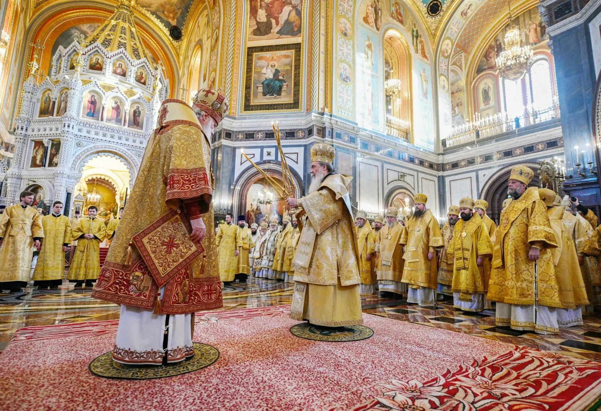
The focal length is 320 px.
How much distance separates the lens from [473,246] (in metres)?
4.80

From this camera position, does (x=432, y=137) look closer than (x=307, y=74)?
No

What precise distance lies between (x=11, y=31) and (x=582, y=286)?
2109 centimetres

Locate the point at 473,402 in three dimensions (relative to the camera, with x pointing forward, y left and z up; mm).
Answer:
(1611, -881, -1003)

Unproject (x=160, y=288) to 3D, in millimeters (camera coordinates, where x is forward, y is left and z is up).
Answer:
(1938, 859, -508)

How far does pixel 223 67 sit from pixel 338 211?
11.7m

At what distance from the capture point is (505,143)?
44.8 feet

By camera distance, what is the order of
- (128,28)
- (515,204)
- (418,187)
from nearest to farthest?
1. (515,204)
2. (418,187)
3. (128,28)

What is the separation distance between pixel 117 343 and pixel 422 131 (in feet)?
52.0

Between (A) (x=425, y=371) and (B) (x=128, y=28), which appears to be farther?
(B) (x=128, y=28)

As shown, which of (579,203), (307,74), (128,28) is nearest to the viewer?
(579,203)

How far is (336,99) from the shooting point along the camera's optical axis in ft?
39.9

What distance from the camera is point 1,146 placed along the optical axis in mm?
14602

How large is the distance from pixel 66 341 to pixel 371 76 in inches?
549

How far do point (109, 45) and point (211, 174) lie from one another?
21.3 m

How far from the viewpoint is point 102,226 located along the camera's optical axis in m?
6.70

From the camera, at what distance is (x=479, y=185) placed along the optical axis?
555 inches

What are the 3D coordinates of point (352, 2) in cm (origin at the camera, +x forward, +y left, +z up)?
(1325, -217, 848)

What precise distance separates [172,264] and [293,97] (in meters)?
11.3

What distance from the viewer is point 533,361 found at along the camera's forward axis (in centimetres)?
227

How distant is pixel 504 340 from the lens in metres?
3.00

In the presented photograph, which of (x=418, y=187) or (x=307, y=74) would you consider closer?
(x=307, y=74)

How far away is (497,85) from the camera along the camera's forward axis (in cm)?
1664
